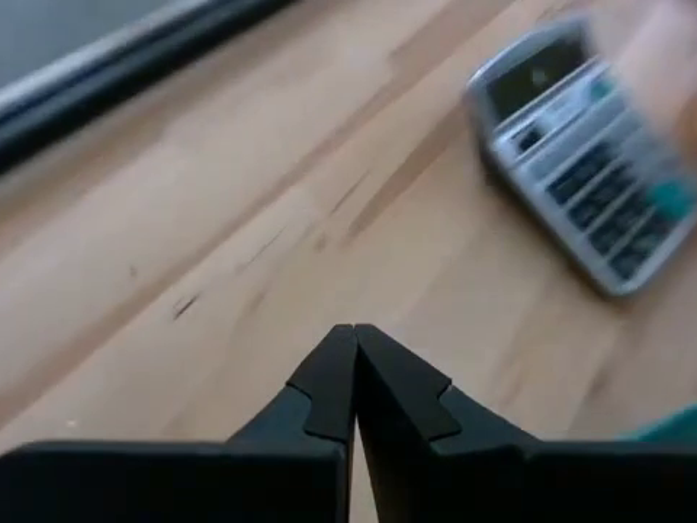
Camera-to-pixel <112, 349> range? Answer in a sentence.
Pixel <112, 349> lies at roughly 19.2 cm from the camera.

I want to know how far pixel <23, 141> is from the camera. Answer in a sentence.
Measured from the camera, pixel <23, 141> is 21.3 cm away.

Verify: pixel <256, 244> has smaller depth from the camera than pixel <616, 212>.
Yes

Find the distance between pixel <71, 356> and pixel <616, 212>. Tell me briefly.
Straight-line distance, pixel <71, 356> to pixel <616, 212>: 28.6 cm.

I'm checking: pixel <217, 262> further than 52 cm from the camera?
No

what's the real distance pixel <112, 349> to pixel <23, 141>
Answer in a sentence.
Measured point to point, pixel <112, 349> and pixel <23, 141> are 11.2 cm apart.

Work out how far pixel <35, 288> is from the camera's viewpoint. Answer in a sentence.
Relative to the camera, pixel <35, 288> sits at a depth of 19.4 cm.

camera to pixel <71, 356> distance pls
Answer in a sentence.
Measured from the camera, pixel <71, 356> is 18.7 cm away.

